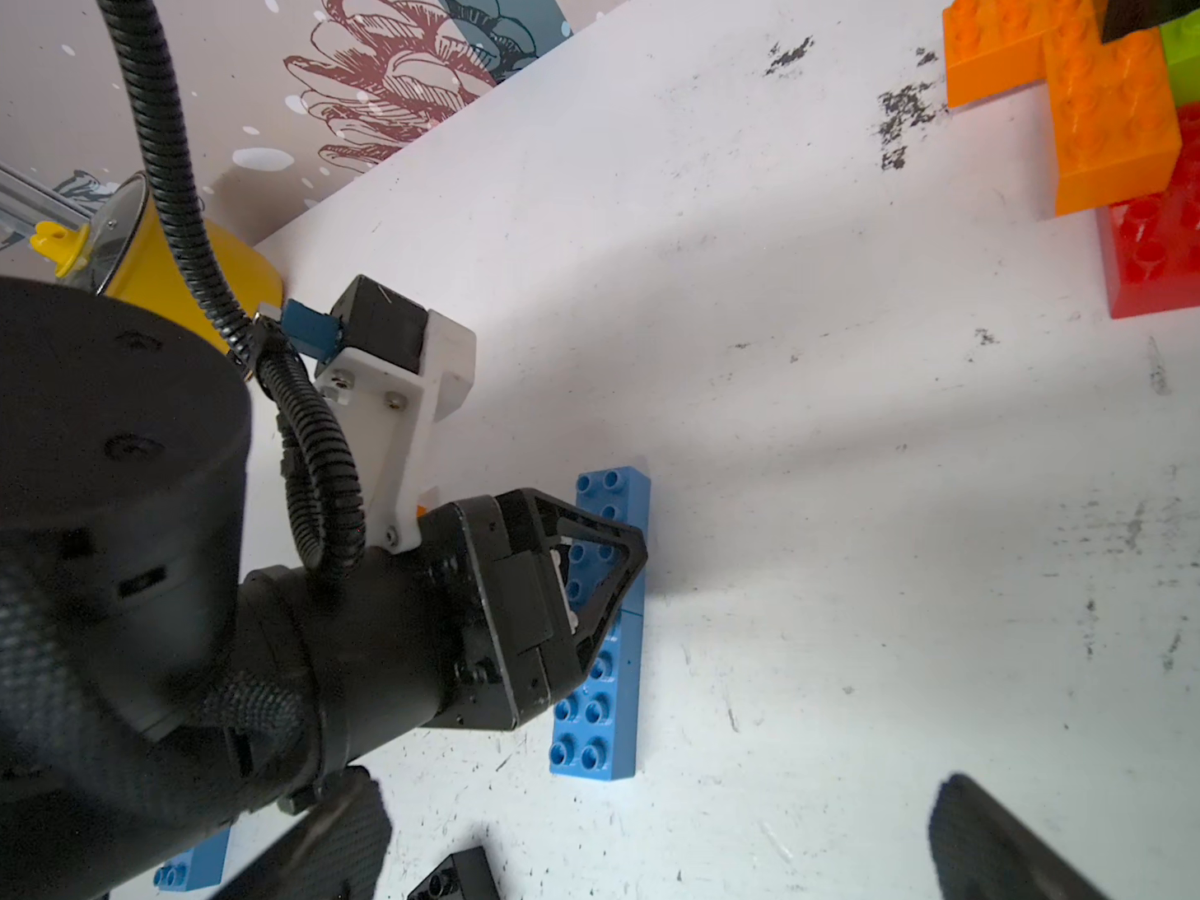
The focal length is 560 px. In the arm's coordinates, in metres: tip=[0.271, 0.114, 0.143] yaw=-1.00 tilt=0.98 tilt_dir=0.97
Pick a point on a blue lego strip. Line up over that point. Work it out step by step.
Blue lego strip: pixel (621, 684)
Where the gripper would land: (843, 775)
Gap right in the image ≈ -0.083 m
Gap up in the image ≈ 0.031 m
Image right, in the arm's axes = (cos(yaw), sin(yaw)) = (cos(-1.00), sin(-1.00)) = (0.540, -0.841)
Image up, in the arm's axes = (-sin(yaw), cos(yaw)) = (0.841, 0.540)
Move = gap right * image right + gap up * image up = -0.083 * (0.540, -0.841) + 0.031 * (0.841, 0.540) = (-0.019, 0.087) m
Target = tip + move = (0.271, 0.114) + (-0.019, 0.087) = (0.252, 0.201) m
Length of the move = sqrt((-0.019)^2 + 0.087^2) = 0.089 m
Lined up to begin with (within 0.02 m)? 0.089 >= 0.02, so no
